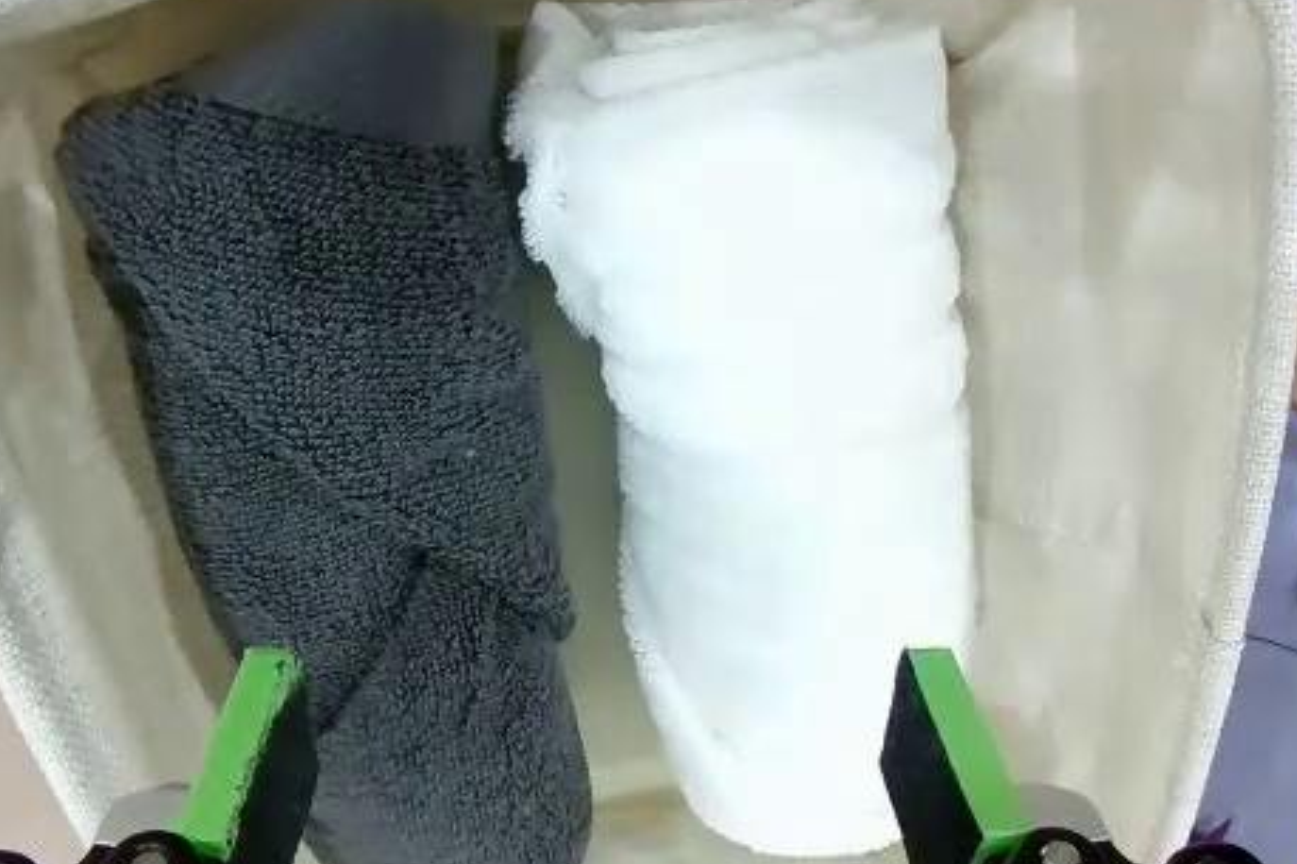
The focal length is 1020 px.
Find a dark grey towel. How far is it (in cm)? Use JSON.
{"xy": [293, 205], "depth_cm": 15.2}
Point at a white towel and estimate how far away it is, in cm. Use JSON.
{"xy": [740, 162], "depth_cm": 16.4}
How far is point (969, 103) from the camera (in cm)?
22.5
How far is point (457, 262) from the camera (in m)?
0.172
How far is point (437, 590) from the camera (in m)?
0.192
